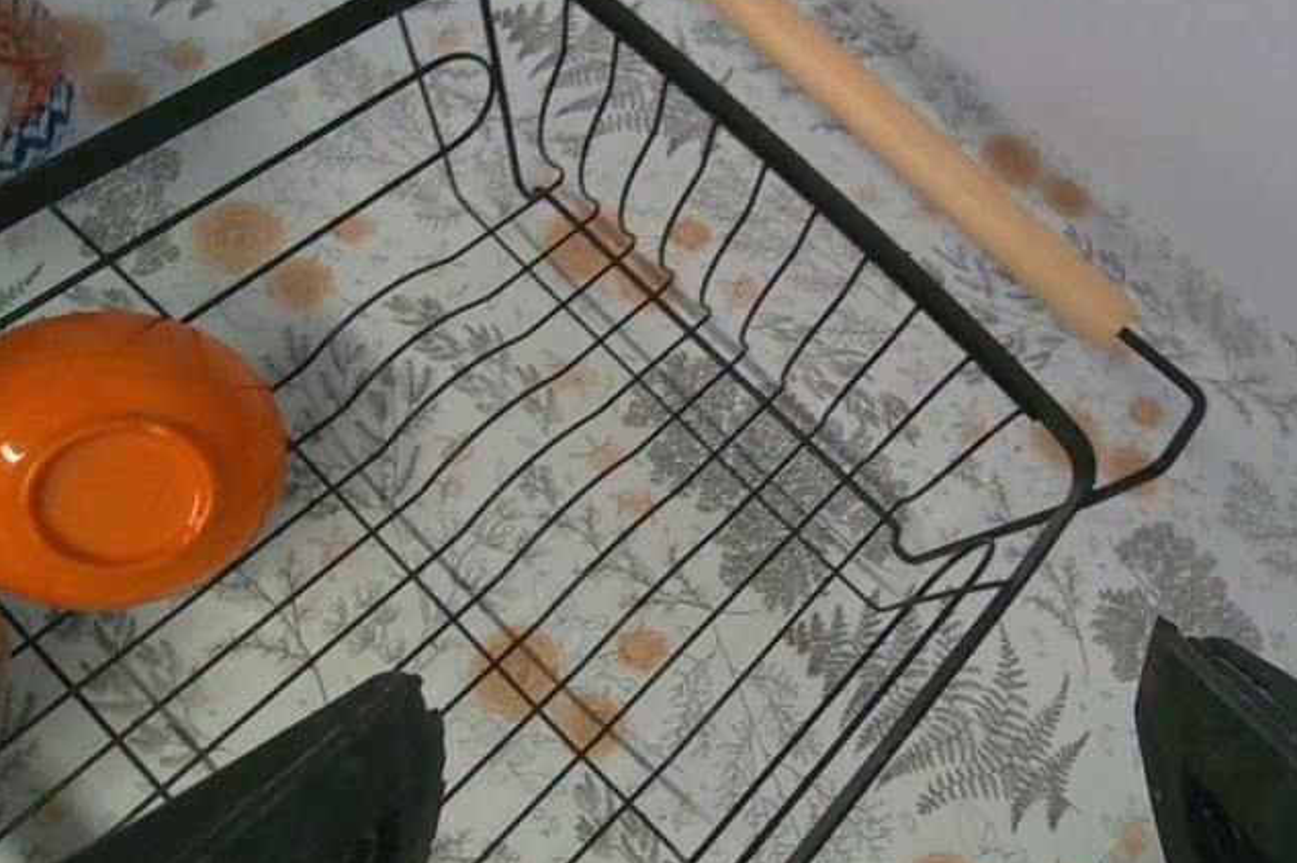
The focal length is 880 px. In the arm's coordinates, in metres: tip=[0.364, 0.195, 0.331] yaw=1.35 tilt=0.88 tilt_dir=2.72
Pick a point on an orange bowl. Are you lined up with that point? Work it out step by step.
Orange bowl: pixel (99, 442)
Where the gripper would land if lowered straight down: (627, 769)
Offset right in the picture ≈ -0.191 m
Offset up in the picture ≈ 0.098 m
Picture right, in the arm's axes = (cos(yaw), sin(yaw)) = (cos(1.35), sin(1.35)) = (0.219, 0.976)
Picture up, in the arm's axes = (-sin(yaw), cos(yaw)) = (-0.976, 0.219)
Move = offset right · picture right + offset up · picture up = -0.191 · (0.219, 0.976) + 0.098 · (-0.976, 0.219) = (-0.137, -0.165) m
Target = tip + move = (0.364, 0.195) + (-0.137, -0.165) = (0.227, 0.030) m
Length of the move = √((-0.137)² + (-0.165)²) = 0.214 m
Lined up (within 0.02 m)? 0.214 ≥ 0.02, so no
